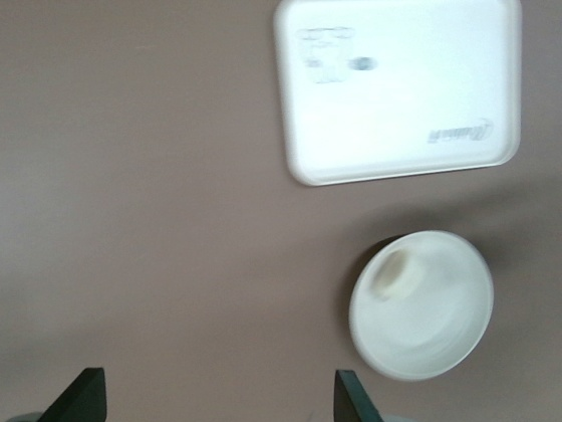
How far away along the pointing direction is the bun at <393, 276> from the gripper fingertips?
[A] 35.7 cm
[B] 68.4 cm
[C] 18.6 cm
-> [A]
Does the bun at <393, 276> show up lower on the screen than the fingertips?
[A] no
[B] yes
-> [A]
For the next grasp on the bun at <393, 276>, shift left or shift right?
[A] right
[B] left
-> [A]
